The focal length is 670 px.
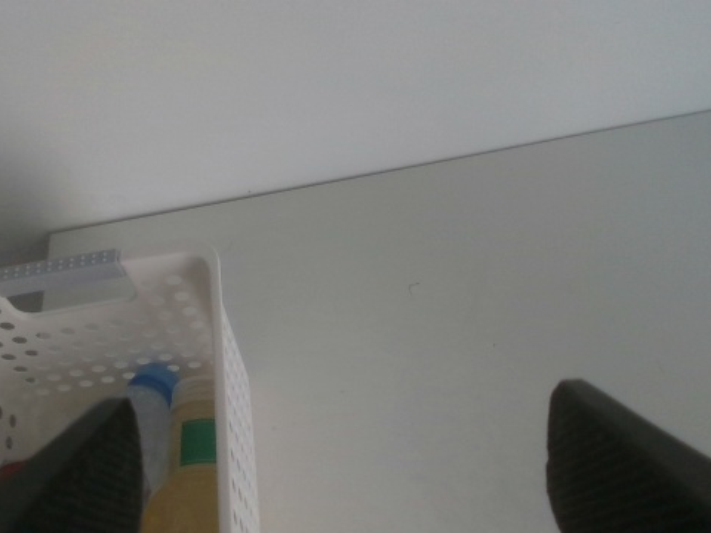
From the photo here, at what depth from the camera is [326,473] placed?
44.0 centimetres

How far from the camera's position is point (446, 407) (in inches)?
18.08

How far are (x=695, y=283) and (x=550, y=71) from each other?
0.19 m

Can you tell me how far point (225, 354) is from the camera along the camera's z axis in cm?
35.3

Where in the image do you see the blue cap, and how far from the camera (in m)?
(154, 384), 0.460 m

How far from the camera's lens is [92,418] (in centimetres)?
10.4

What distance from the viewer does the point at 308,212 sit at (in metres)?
0.57

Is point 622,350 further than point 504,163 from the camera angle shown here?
No

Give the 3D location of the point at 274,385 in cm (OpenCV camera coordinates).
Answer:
(-5.8, 8.6, 48.0)

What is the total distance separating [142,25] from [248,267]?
0.20m

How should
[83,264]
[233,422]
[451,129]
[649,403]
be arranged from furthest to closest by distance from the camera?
1. [451,129]
2. [649,403]
3. [83,264]
4. [233,422]

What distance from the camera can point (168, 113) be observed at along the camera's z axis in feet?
1.60

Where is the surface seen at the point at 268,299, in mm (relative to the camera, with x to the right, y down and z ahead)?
(-68, 26, 524)

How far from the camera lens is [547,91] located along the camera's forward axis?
0.54 meters

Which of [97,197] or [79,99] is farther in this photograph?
[97,197]

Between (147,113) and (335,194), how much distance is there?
0.17 metres

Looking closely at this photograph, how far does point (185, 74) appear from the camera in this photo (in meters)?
0.46

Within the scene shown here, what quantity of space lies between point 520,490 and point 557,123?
305mm

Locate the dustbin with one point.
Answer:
[233, 400]
